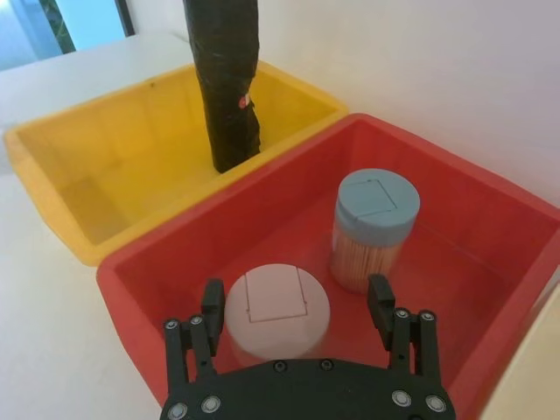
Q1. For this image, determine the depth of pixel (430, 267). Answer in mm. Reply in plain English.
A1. 268 millimetres or so.

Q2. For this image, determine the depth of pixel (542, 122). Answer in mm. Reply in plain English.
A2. 248 millimetres or so.

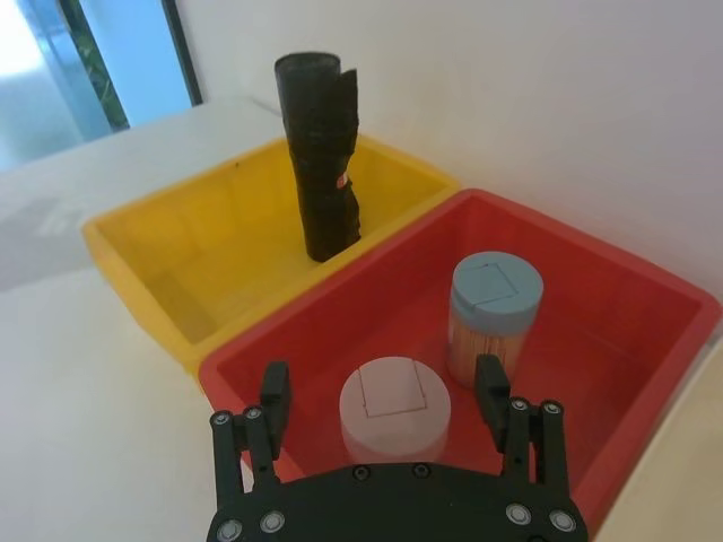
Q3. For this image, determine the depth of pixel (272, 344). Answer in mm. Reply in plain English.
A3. 256 millimetres or so.

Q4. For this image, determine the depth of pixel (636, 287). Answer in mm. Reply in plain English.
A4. 271 millimetres or so.

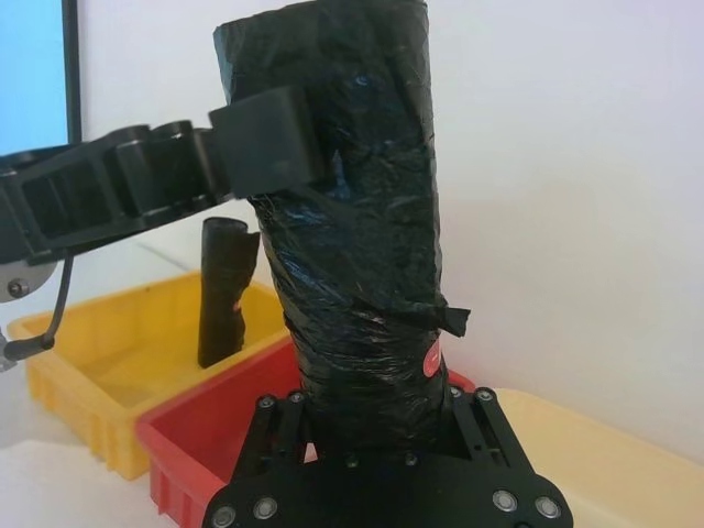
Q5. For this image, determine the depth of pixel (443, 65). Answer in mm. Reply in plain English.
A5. 420 millimetres or so.

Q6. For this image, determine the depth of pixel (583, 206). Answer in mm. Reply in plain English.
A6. 381 millimetres or so.

